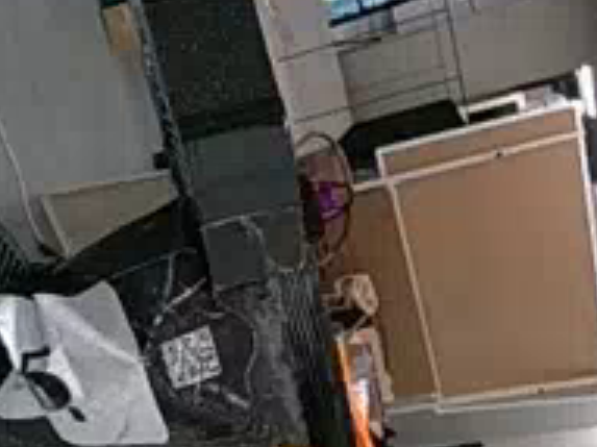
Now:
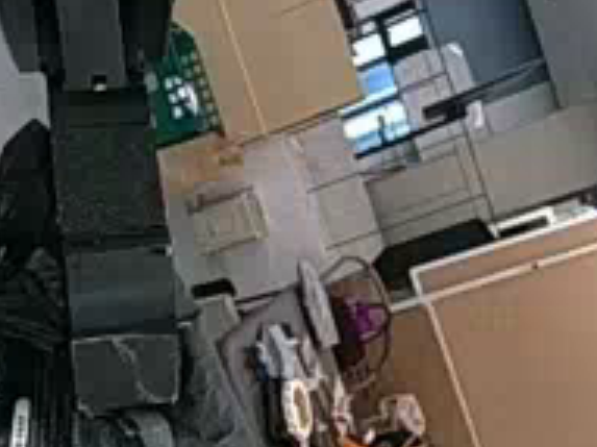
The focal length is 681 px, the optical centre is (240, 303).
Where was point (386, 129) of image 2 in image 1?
out of view
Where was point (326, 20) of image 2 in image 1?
out of view
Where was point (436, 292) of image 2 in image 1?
[399, 174]
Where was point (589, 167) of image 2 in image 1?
[565, 53]
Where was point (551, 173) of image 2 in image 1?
[527, 56]
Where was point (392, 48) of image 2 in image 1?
out of view
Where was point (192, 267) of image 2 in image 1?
[155, 133]
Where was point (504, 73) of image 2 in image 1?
out of view
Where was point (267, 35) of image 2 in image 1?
out of view
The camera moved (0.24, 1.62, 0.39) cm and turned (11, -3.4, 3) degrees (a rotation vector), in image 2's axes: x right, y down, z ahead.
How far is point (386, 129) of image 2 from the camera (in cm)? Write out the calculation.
In image 1: out of view, so can't triangulate
Estimated depth ~ 480.2 cm
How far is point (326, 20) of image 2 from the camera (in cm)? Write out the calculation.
In image 1: out of view, so can't triangulate
Estimated depth ~ 230.6 cm
